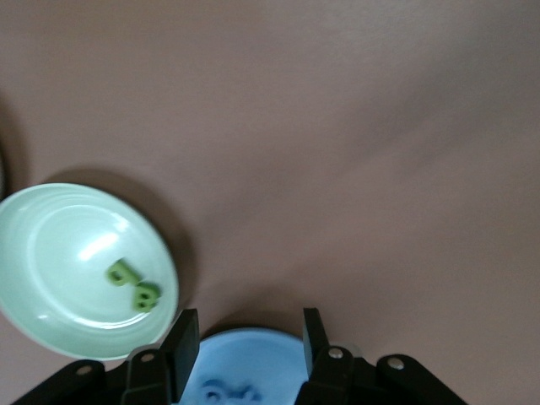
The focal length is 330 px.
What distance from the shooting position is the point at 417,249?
315mm

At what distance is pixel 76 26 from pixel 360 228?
0.31 meters

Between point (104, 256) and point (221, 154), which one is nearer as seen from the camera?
point (221, 154)

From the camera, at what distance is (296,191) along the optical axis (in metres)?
0.31

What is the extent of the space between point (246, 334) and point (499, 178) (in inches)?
11.10

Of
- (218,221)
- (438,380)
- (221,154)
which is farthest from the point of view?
(218,221)

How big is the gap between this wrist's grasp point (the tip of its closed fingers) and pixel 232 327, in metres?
0.21

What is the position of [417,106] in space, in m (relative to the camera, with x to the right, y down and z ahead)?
(0.123, -0.082, 0.275)

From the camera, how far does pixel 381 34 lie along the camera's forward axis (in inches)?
10.24

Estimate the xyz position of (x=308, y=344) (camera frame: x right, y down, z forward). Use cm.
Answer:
(1.5, 5.8, 13.4)

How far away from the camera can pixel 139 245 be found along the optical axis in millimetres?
330

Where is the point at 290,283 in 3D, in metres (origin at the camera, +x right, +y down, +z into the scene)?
(0.019, 0.083, 0.338)

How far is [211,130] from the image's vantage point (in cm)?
29.4

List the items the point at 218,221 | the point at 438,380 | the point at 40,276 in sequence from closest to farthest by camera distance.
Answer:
the point at 438,380 → the point at 218,221 → the point at 40,276

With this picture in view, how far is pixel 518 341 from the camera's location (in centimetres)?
33.9

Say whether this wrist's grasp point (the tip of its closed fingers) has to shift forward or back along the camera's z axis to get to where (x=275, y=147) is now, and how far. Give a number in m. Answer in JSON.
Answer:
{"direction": "forward", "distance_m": 0.131}

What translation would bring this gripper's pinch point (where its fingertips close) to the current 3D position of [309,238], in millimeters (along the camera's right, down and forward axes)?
(47, -26, 157)

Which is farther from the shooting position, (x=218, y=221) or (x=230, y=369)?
(x=230, y=369)

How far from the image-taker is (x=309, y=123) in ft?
0.94

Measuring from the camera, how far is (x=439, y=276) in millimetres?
323

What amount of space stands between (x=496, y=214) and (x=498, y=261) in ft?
0.16

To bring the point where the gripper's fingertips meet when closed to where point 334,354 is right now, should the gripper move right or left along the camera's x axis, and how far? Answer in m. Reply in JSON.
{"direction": "right", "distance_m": 0.032}

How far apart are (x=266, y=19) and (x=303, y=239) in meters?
0.20

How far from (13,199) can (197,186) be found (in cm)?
16.9

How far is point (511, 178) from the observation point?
0.943 feet

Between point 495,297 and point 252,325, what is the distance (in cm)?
25.2

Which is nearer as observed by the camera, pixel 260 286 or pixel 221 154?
pixel 221 154
